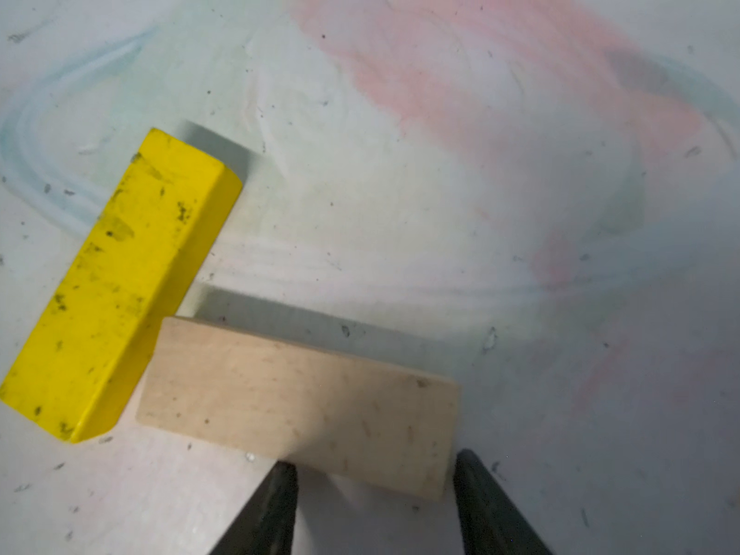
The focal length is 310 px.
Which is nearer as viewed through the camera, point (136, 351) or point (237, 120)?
point (136, 351)

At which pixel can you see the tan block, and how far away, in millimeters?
[299, 399], 86 millimeters

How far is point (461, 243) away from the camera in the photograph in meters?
0.11

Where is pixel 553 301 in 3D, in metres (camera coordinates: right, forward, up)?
(0.062, 0.105, -0.008)

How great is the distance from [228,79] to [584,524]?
0.19 m

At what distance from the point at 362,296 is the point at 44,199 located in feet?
0.42

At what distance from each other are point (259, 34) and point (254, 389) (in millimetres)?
128

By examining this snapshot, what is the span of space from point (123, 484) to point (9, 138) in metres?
0.14

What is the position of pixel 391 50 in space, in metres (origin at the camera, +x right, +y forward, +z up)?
(0.008, 0.123, 0.082)

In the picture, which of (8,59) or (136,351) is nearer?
(136,351)

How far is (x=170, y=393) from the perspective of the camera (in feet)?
0.29

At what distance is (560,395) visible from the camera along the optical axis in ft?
0.33

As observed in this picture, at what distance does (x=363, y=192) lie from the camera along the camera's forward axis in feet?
0.37

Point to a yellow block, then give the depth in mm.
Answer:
(121,288), 97 mm

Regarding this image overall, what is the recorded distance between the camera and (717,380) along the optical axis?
0.10 metres

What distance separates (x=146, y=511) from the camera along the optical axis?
9.9cm

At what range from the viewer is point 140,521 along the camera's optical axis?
0.10 meters

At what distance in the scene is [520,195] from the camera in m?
0.11
